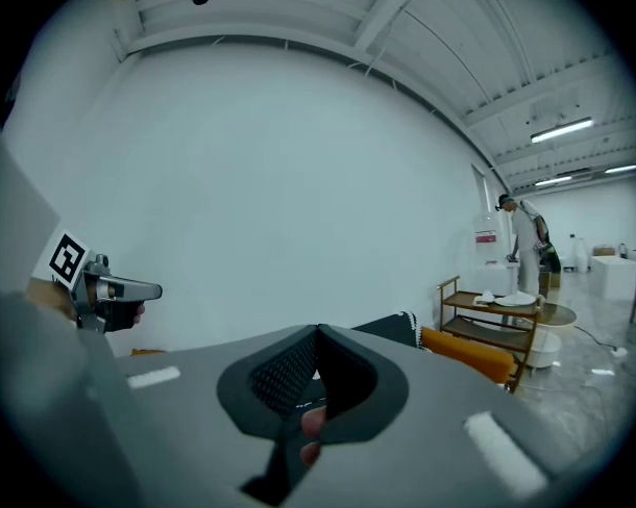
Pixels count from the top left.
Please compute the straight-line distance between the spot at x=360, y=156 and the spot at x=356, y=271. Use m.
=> 0.667
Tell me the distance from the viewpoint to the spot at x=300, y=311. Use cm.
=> 69.3
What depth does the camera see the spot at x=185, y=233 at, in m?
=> 0.534
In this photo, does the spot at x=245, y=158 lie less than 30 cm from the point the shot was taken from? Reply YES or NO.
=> NO.
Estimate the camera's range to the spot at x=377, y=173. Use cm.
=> 86.4
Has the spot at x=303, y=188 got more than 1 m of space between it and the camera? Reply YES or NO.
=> NO.
